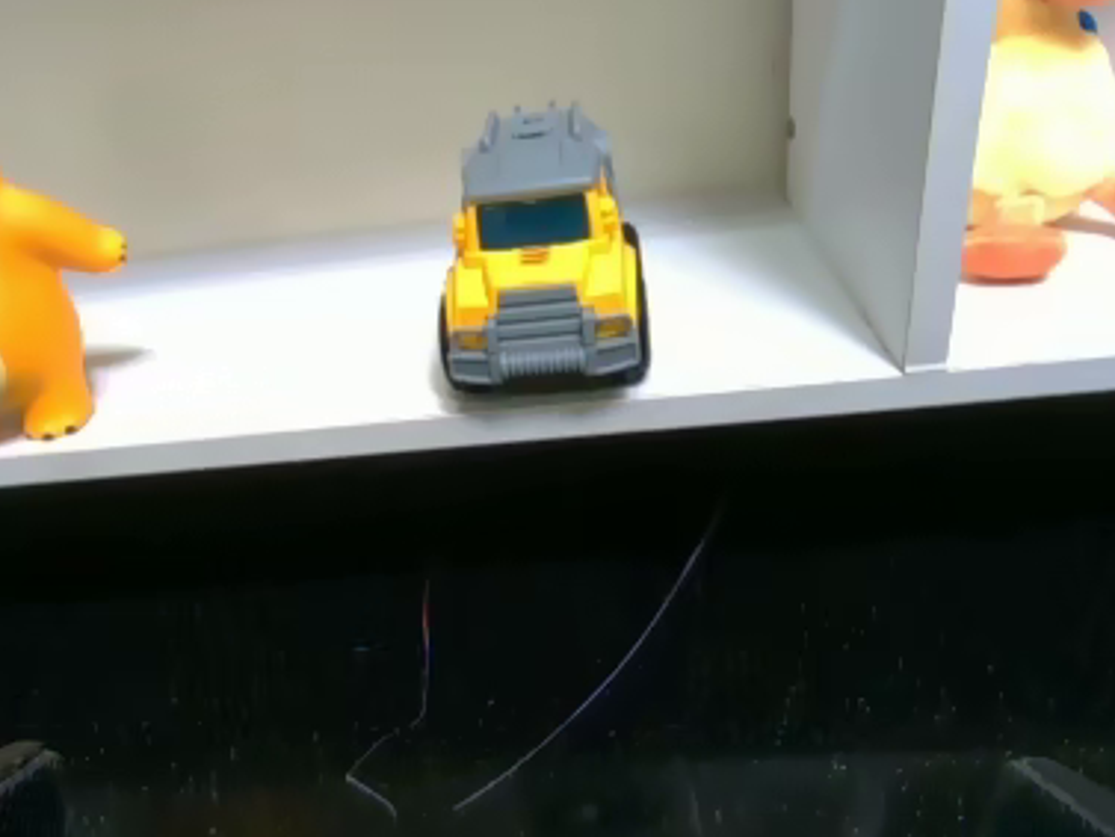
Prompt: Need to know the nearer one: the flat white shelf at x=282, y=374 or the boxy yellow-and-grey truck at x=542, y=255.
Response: the boxy yellow-and-grey truck

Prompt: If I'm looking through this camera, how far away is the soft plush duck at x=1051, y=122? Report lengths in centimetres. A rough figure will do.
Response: 31 cm

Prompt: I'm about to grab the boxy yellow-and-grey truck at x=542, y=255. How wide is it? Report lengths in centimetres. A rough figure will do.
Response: 6 cm

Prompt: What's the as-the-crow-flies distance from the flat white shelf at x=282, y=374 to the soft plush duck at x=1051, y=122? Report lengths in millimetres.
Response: 268 mm

